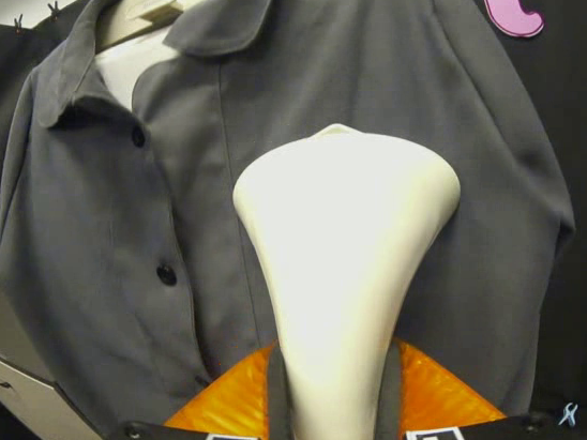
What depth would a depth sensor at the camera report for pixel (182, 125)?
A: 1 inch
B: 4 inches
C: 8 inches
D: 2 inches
C

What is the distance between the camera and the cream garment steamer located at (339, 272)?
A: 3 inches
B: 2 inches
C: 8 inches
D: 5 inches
D

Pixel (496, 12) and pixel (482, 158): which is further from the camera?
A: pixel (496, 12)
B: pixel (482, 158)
A

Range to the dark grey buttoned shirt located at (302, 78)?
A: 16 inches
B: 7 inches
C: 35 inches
B

